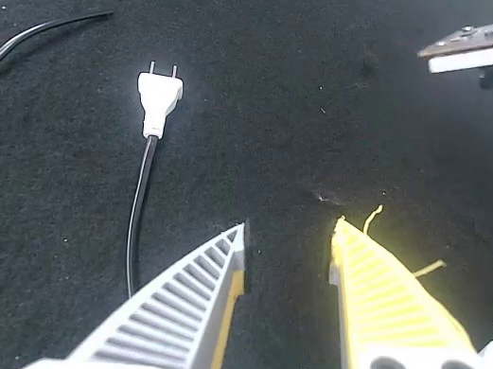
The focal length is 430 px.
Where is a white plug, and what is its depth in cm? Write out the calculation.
Pixel: (161, 91)
Endpoints: (141, 100), (177, 100)
Size in the image = 177 − 141 = 36 px
True size ≈ 1.9 cm
Distance = focal length × true size ÷ size in the image = 430 × 1.9 ÷ 36 = 22.7 cm
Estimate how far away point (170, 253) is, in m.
0.19
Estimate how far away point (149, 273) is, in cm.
18.6
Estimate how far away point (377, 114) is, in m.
0.28
